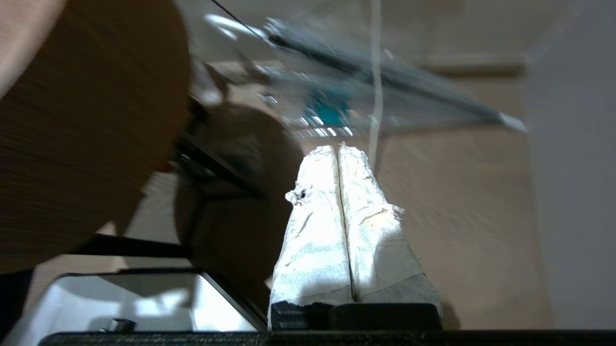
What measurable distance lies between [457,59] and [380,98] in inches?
8.85

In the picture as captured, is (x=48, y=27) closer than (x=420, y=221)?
Yes

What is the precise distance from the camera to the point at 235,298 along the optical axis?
471 millimetres

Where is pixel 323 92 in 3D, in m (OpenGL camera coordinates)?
(0.030, 0.186, -0.684)

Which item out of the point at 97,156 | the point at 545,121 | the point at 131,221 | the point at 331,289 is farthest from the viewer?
the point at 131,221

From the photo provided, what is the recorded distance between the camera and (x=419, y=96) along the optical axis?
0.691 m

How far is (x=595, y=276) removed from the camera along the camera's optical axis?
0.514m

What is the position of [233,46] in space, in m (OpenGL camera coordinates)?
(-0.180, 0.306, -0.725)

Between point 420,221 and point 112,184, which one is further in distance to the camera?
point 420,221

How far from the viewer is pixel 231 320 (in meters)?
0.444

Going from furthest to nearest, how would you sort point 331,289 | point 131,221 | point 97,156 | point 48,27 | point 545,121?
1. point 131,221
2. point 545,121
3. point 97,156
4. point 48,27
5. point 331,289

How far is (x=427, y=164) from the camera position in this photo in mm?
733

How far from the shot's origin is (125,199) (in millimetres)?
298

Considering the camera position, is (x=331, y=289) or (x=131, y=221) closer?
(x=331, y=289)

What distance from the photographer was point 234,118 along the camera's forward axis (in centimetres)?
82.8

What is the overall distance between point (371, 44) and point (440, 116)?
0.759 feet

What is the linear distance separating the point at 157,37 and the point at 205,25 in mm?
437

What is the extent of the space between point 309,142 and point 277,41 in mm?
256

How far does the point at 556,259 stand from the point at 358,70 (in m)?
0.555

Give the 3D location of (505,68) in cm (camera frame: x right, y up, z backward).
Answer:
(47.0, 25.8, -73.5)

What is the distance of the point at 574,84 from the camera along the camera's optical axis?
0.557m

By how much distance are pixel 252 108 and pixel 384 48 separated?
0.365 m

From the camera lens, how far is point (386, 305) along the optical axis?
6.7cm
